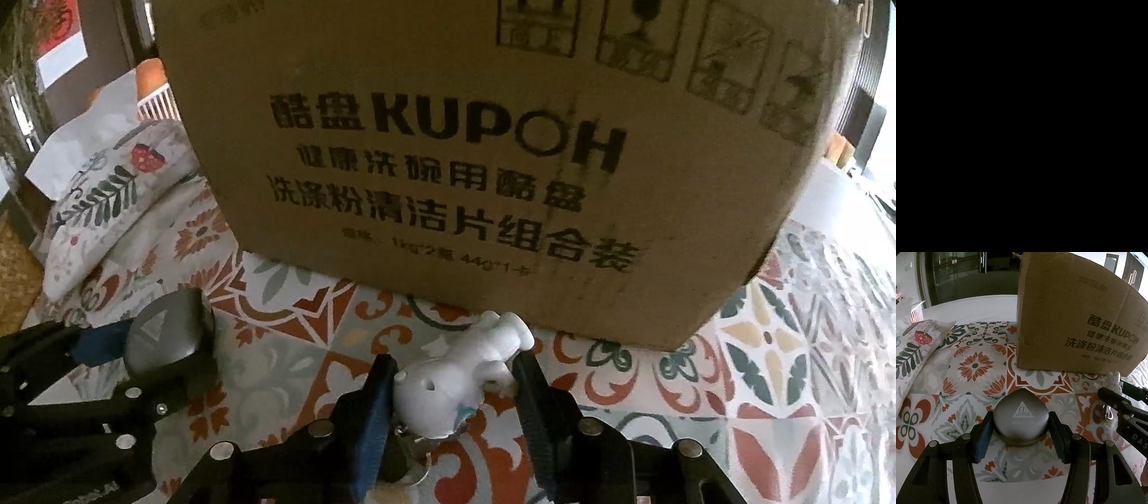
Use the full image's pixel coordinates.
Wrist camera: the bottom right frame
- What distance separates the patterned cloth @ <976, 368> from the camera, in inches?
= 6.4
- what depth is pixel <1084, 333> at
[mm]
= 112
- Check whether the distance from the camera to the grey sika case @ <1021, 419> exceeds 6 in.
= Nope
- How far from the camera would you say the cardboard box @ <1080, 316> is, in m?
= 0.096
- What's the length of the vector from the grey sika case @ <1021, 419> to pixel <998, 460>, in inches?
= 2.1
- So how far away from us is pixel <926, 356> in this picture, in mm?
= 150
